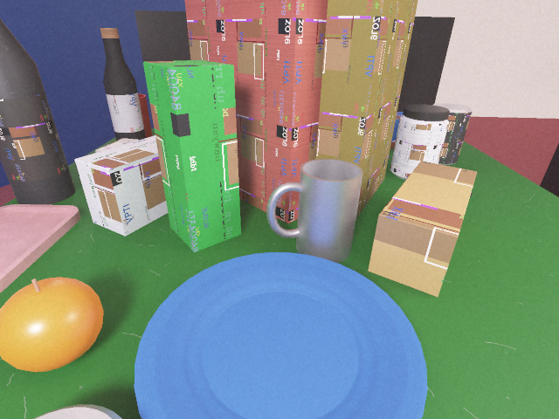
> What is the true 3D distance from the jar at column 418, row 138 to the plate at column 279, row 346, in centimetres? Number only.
42.7
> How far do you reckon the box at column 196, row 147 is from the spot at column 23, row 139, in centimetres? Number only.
27.5
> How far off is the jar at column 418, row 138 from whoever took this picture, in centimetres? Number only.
53.7
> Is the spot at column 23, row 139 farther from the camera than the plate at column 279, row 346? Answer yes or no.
Yes.
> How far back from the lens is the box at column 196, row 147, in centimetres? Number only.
32.8
